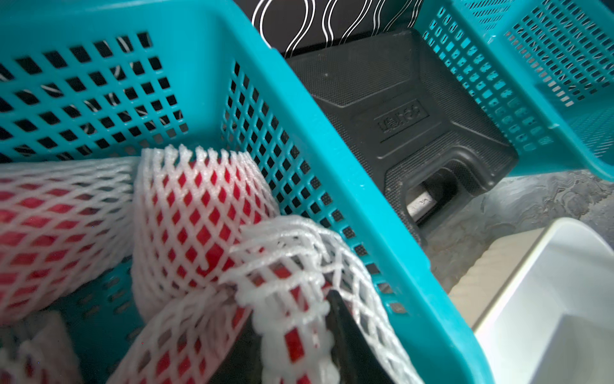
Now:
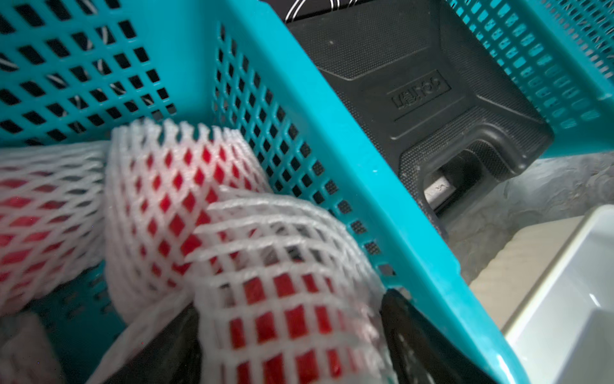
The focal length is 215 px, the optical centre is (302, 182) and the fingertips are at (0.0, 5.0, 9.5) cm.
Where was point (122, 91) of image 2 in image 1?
[144, 113]
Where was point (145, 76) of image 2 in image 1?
[164, 101]
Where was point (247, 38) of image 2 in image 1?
[258, 76]
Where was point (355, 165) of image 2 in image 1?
[346, 181]
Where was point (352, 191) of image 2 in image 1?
[344, 203]
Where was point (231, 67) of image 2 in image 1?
[242, 96]
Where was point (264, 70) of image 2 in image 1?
[272, 102]
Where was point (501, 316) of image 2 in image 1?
[473, 314]
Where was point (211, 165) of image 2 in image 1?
[231, 185]
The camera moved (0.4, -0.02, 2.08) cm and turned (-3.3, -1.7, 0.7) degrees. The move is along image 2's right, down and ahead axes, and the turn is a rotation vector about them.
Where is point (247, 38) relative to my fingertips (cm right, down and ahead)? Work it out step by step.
Match in image 1: (258, 76)
Lens distortion: small
Corrected for the turn = (258, 76) rotated by (3.3, 1.7, -0.7) degrees = (262, 61)
Parallax in y = 61 - 38 = 23 px
Pixels from centre = 61 - 182 = -121 px
Depth = (focal length * move down - pixels from centre * move ahead) / parallax = (215 * (-0.02) - (-121) * 2.08) / 23 = (-4.3 - (-251.68)) / 23 = 247.38 / 23 = 10.8 cm
Right of the camera ~ -2.8 cm
Down from the camera ~ -6.7 cm
Offset = (right, down, depth) - fingertips = (-2.8, -6.7, 10.8) - (0.0, 5.0, 9.5) = (-2.8, -11.7, 1.3) cm
Between the fingers? no
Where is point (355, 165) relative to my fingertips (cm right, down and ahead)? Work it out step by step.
Match in image 1: (346, 181)
Lens distortion: small
Corrected for the turn = (346, 181) rotated by (3.3, 1.7, -0.7) degrees = (353, 168)
Parallax in y = 168 - 165 = 3 px, too small to triangulate
Depth by eye ~ 8.8 cm
Right of the camera = (x - centre x) * depth / focal length = (355 - 302) * 8.8 / 215 = 2.2 cm
Down from the camera = (y - centre y) * depth / focal length = (165 - 182) * 8.8 / 215 = -0.7 cm
Offset = (right, down, depth) - fingertips = (2.2, -0.7, 8.8) - (0.0, 5.0, 9.5) = (2.2, -5.7, -0.7) cm
Between the fingers? no
